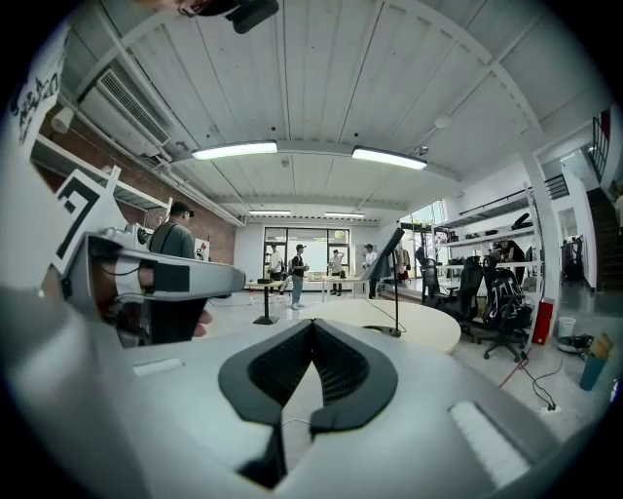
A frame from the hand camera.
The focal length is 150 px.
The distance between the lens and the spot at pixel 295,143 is 1.59 meters.
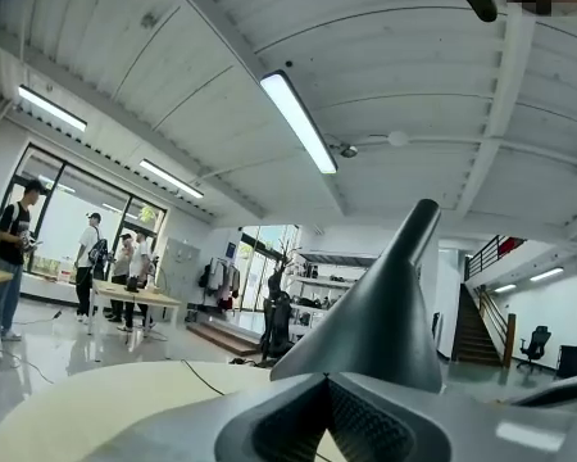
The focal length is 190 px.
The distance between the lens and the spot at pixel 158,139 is 2.21 meters.
